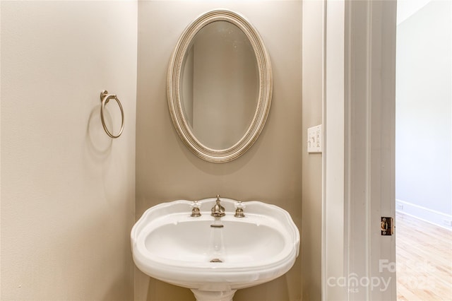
The estimated depth of the towel ring at [105, 102] from the camera is forty inches.
The camera is separated from the white electrical outlet at [315, 139] by forty-two inches.
Along the camera's viewing axis, the silver mirror frame at [176, 87] is fifty-two inches out.
